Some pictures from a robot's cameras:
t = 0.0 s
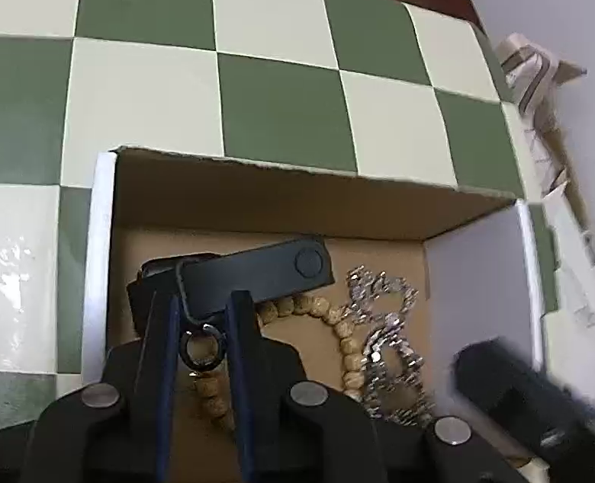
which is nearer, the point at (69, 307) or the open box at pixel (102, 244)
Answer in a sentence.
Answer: Checking the point at (69, 307) against the open box at pixel (102, 244), the one with less depth is the open box at pixel (102, 244).
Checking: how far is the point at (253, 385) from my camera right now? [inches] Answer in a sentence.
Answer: Looking through the camera, the point at (253, 385) is about 3 in away.
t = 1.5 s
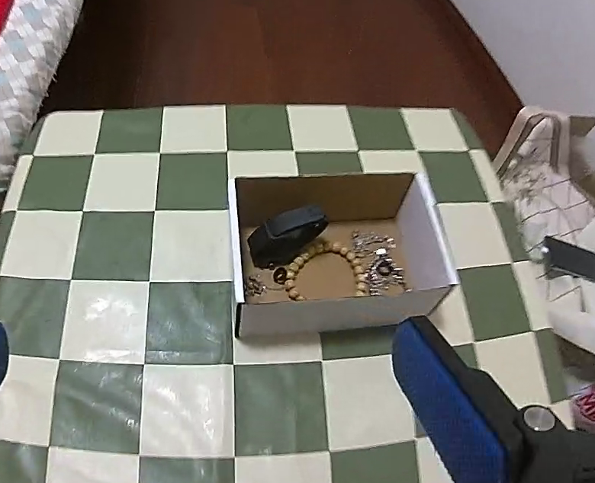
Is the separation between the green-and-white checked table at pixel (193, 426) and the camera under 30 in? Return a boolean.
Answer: true
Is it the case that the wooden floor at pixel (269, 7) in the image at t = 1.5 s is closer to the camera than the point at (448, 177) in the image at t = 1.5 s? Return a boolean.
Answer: false
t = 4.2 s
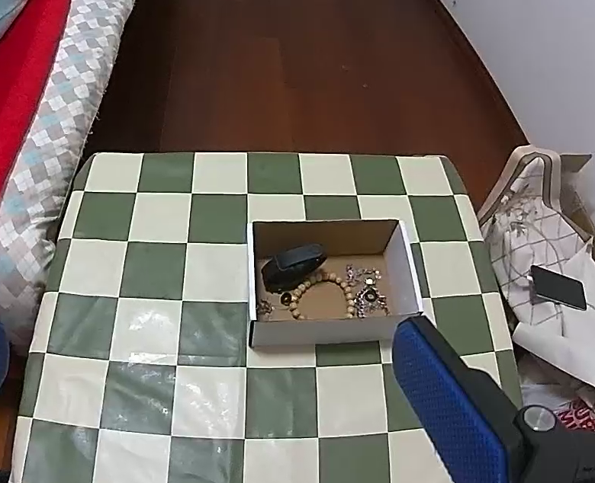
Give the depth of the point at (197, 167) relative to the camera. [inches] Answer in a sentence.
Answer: The range from the camera to the point at (197, 167) is 26 in.
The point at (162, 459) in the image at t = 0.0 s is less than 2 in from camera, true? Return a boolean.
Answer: false
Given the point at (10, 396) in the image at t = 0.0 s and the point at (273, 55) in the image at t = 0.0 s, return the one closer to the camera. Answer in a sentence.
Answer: Comparing the point at (10, 396) in the image at t = 0.0 s with the point at (273, 55) in the image at t = 0.0 s, the nearer to the camera is the point at (10, 396) in the image at t = 0.0 s.
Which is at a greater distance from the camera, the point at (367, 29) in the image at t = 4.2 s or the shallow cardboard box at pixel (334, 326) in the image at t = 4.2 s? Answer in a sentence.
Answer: Comparing how far the point at (367, 29) in the image at t = 4.2 s and the shallow cardboard box at pixel (334, 326) in the image at t = 4.2 s are from the camera, the farther is the point at (367, 29) in the image at t = 4.2 s.
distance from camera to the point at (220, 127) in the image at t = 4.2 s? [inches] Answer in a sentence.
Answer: The point at (220, 127) in the image at t = 4.2 s has a depth from the camera of 52 in.
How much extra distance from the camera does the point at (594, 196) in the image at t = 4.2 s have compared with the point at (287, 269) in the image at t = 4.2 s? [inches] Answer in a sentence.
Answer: The depth gap between the point at (287, 269) in the image at t = 4.2 s and the farther point at (594, 196) in the image at t = 4.2 s is 20 in.
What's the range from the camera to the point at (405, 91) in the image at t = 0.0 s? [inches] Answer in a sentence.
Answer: The camera sees the point at (405, 91) in the image at t = 0.0 s at a depth of 11 in.
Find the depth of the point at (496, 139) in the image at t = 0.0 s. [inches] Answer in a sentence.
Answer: The distance from the camera to the point at (496, 139) in the image at t = 0.0 s is 13 in.
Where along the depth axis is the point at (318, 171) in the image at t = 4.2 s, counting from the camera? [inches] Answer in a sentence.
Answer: In camera coordinates, the point at (318, 171) in the image at t = 4.2 s has a depth of 26 in.
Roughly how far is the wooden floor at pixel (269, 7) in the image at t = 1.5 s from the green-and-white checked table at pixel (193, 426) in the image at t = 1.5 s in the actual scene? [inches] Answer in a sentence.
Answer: The actual distance between the wooden floor at pixel (269, 7) in the image at t = 1.5 s and the green-and-white checked table at pixel (193, 426) in the image at t = 1.5 s is close to 59 in.
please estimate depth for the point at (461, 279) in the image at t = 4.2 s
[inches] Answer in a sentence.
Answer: The point at (461, 279) in the image at t = 4.2 s lies at roughly 24 in from the camera.
